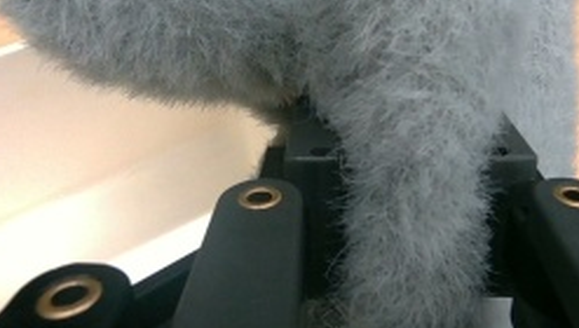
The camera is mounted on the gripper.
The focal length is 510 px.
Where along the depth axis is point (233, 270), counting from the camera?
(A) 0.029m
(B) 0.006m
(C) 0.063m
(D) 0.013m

(C) 0.063m

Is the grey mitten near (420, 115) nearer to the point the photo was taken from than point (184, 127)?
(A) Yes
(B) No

(A) Yes

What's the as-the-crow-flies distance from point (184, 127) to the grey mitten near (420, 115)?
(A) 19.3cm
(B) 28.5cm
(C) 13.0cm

(B) 28.5cm

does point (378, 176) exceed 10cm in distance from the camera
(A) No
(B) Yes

(A) No

